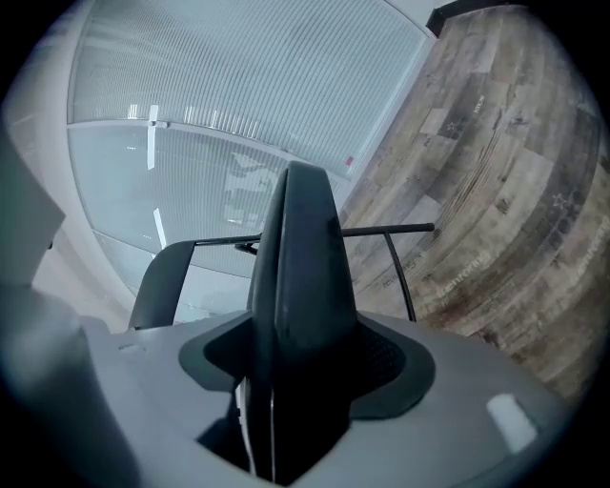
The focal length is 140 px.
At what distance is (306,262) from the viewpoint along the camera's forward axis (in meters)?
0.102

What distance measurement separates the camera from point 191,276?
1.333m

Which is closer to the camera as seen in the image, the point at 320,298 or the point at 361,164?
the point at 320,298

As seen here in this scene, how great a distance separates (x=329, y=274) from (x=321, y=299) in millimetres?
18

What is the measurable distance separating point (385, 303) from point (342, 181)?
27.94 inches

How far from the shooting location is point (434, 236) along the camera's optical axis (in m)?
0.373

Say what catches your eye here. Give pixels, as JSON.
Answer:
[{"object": "backrest", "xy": [157, 280]}, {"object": "frame bar", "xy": [381, 230]}]

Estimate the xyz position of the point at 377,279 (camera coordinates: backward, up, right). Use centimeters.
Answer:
(-54.4, -15.7, 30.0)

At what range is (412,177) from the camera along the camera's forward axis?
0.485 meters

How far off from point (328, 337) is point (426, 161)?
0.695 metres

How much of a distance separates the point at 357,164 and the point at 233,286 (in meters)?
1.633

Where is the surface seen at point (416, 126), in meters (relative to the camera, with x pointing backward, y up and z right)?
(-0.467, 0.548, 0.532)

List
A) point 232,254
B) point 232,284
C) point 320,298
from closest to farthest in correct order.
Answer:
point 320,298, point 232,254, point 232,284

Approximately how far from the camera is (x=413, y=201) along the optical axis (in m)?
0.470

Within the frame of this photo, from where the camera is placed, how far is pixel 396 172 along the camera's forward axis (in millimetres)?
567

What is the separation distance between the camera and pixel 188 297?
5.234 feet

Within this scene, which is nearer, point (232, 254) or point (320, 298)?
point (320, 298)

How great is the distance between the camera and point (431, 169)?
408mm
